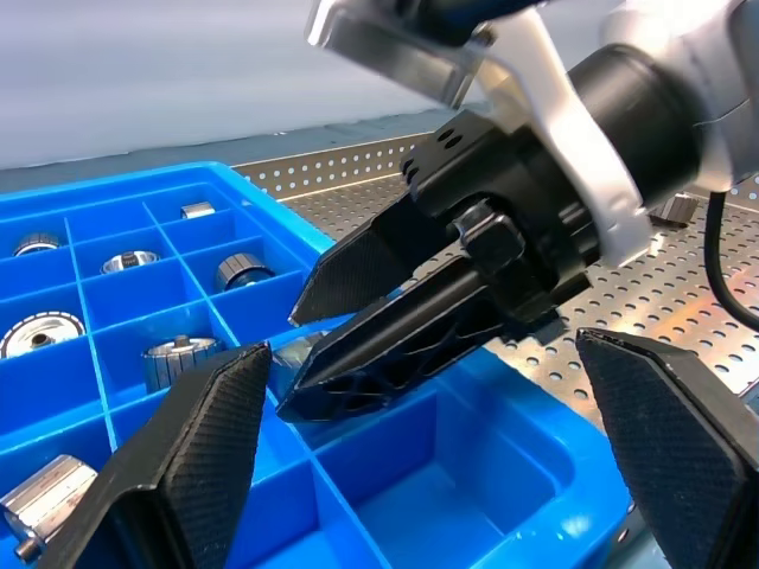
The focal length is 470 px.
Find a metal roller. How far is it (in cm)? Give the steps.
Position in the image: (164, 360)
Edge pixels: (145, 374), (216, 339)
Span in the image = sqrt((216 - 145)^2 + (374 - 339)^2) = 79 px
Physical span ≈ 3.2 cm
Distance from the camera = focal length * physical span / span in the image = 470 * 3.2 / 79 = 19.0 cm
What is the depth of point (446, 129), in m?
0.149
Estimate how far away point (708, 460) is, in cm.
6.4
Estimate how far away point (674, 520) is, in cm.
7.2
